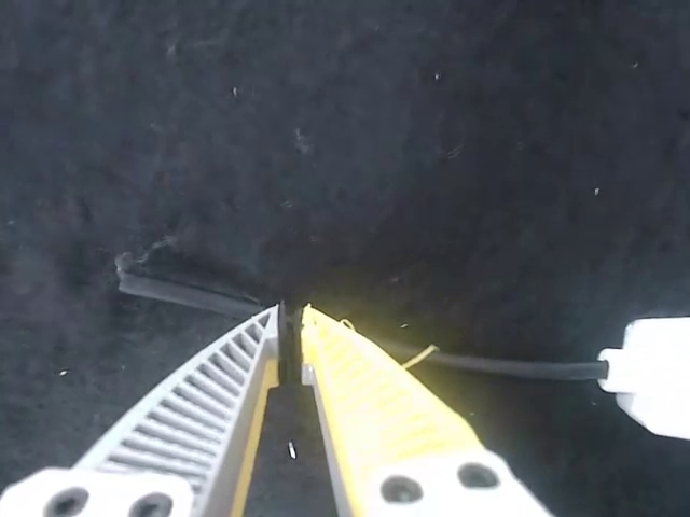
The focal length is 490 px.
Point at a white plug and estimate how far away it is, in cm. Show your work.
Position in the image: (650, 368)
Opposite edges: (644, 319), (644, 425)
Span in the image = 425 − 319 = 106 px
Physical span ≈ 2.9 cm
Distance = focal length × physical span ÷ span in the image = 490 × 2.9 ÷ 106 = 13.4 cm
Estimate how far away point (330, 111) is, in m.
0.127
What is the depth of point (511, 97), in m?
0.130
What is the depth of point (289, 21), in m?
0.125
